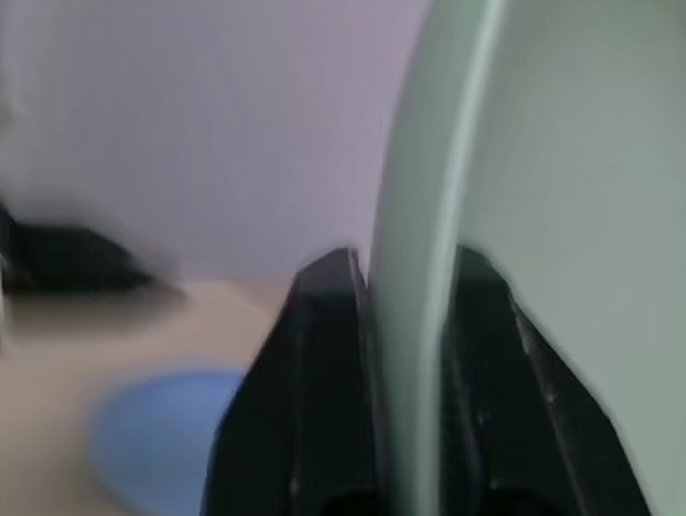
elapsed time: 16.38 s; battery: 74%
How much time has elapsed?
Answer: The elapsed time is 16.38 s.
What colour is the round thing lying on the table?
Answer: The round thing on the table is blue.
How far back from the lens is the green plate at 617,235 (centimetres)?
Answer: 16.1
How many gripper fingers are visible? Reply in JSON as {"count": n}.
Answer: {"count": 2}
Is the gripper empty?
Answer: No, the gripper has something between its fingers.
